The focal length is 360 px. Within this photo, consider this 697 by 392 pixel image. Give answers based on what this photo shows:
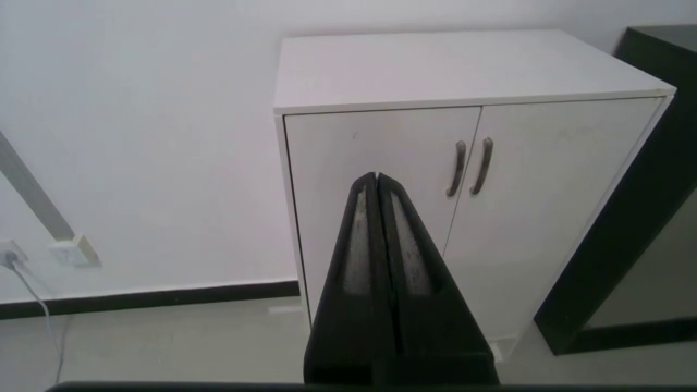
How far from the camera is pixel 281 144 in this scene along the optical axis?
43.3cm

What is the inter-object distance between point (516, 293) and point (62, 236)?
3.494 feet

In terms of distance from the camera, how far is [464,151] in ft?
1.59

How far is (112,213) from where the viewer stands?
2.807ft

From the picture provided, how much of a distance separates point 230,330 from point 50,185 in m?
0.58

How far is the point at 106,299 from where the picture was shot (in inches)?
41.14

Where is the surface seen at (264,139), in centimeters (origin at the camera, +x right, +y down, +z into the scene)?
(-18.0, -13.1, 76.7)

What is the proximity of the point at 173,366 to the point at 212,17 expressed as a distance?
880 millimetres

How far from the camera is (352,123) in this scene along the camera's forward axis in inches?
17.27

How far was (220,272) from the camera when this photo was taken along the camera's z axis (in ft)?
3.39

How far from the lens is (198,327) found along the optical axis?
1.05 m

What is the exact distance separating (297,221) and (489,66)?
35.9 cm

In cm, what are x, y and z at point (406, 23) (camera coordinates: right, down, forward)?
(10.7, -32.4, 64.9)

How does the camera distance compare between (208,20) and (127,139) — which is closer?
(208,20)

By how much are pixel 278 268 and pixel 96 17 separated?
0.71m

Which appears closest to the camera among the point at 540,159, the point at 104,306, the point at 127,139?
the point at 540,159

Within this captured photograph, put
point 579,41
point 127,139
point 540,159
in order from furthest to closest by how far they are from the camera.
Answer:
point 127,139 > point 579,41 > point 540,159

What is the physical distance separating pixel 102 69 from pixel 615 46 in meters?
0.99

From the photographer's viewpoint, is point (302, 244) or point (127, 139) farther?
point (127, 139)

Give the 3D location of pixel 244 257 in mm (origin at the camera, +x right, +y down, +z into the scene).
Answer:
(-290, 158, 1002)

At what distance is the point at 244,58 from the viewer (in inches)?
25.90

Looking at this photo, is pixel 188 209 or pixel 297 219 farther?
pixel 188 209

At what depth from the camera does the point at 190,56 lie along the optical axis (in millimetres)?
646
